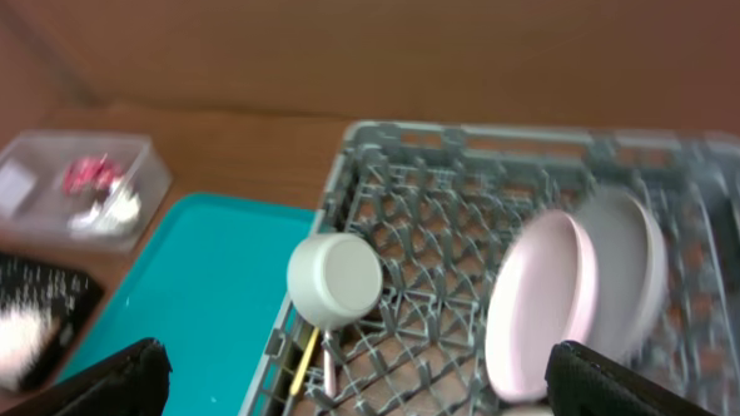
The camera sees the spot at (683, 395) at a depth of 42 centimeters.
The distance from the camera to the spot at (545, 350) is 39 centimeters.
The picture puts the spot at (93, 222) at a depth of 59 centimeters.
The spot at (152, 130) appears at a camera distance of 86 centimeters.
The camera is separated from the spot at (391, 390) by 47 centimeters.
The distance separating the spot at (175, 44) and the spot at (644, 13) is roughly 74 centimeters.
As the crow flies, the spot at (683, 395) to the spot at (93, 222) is 77 centimeters.
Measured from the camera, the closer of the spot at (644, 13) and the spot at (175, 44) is the spot at (644, 13).
